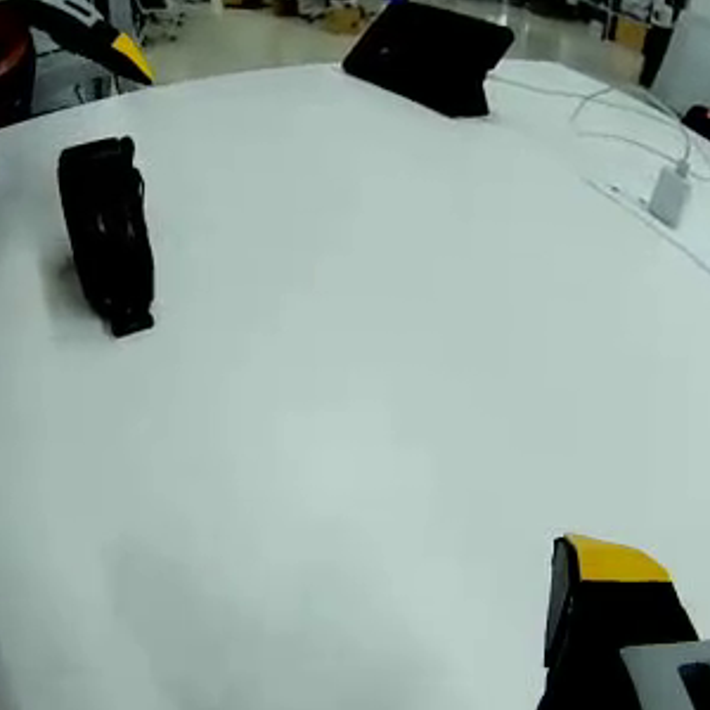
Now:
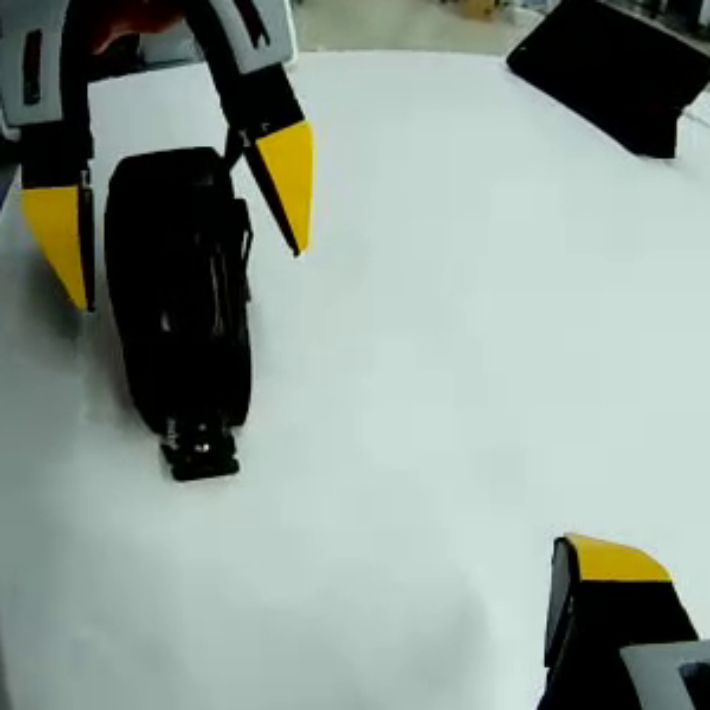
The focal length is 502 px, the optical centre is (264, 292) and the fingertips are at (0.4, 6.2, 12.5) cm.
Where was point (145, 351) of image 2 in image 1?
[87, 250]
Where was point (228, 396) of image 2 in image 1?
[143, 288]
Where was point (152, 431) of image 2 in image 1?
[96, 314]
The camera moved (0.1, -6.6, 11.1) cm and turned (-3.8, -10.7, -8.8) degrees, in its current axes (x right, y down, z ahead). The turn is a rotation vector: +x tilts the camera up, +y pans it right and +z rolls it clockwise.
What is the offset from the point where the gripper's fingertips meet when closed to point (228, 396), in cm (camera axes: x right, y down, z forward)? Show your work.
Match in image 1: (143, 288)
Lens distortion: small
Corrected for the turn = (143, 288) rotated by (3.8, 10.7, 8.8) degrees = (243, 244)
Parallax in y = 244 − 396 = -152 px
Pixels from centre = 244 − 292 = -48 px
Depth = (focal length × move down − pixels from centre × move ahead) ÷ parallax = (502 × (-6.6) − (-48) × 11.1) ÷ (-152) = (-3313.2 − (-532.8)) ÷ (-152) = -2780.4 ÷ (-152) = 18.3 cm
Right of the camera = (x − centre x) × depth ÷ focal length = (228 − 264) × 18.3 ÷ 502 = -1.3 cm
Down from the camera = (y − centre y) × depth ÷ focal length = (396 − 292) × 18.3 ÷ 502 = 3.8 cm
From the fingertips = (right, down, depth) − fingertips = (-1.3, 3.8, 18.3) − (0.4, 6.2, 12.5) = (-1.7, -2.4, 5.8) cm
Between the fingers? no
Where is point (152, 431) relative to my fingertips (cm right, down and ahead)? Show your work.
Match in image 1: (96, 314)
Lens distortion: small
Corrected for the turn = (96, 314) rotated by (3.8, 10.7, 8.8) degrees = (196, 263)
Parallax in y = 263 − 431 = -168 px
Pixels from centre = 263 − 292 = -29 px
Depth = (focal length × move down − pixels from centre × move ahead) ÷ parallax = (502 × (-6.6) − (-29) × 11.1) ÷ (-168) = (-3313.2 − (-321.9)) ÷ (-168) = -2991.3 ÷ (-168) = 17.8 cm
Right of the camera ≈ -4.1 cm
Down from the camera ≈ 5.2 cm
From the fingertips = (right, down, depth) − fingertips = (-4.1, 5.2, 17.8) − (0.4, 6.2, 12.5) = (-4.5, -1.0, 5.3) cm
Between the fingers? no
